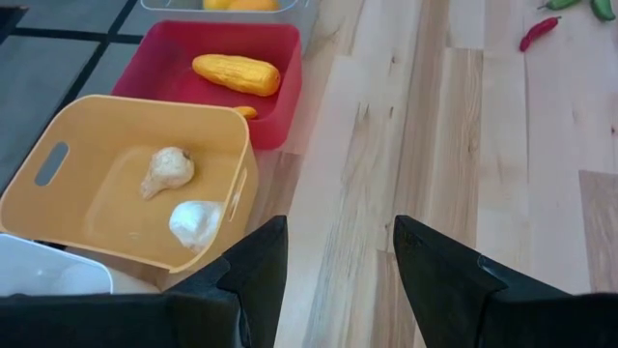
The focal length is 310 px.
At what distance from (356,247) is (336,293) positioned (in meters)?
0.044

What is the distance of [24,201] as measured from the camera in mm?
279

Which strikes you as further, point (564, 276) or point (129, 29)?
point (129, 29)

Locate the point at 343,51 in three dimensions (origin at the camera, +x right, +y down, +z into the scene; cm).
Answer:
(4.0, -15.9, 39.7)

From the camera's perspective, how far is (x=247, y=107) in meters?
0.356

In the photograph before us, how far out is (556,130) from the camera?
313 millimetres

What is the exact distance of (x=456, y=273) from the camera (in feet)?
0.221

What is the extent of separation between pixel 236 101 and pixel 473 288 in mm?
364

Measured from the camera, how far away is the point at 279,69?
1.252 ft

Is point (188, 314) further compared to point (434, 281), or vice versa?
point (434, 281)

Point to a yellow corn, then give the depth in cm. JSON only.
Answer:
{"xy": [237, 73], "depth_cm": 35.6}

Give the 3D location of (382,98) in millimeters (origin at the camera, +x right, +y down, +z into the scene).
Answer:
(81, -91, 359)

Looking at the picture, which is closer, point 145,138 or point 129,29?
point 145,138

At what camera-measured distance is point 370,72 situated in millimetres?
377

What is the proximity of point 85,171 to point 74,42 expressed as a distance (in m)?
2.035

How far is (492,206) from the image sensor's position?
0.951 ft

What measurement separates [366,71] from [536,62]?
0.191m

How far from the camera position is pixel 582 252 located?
264 mm
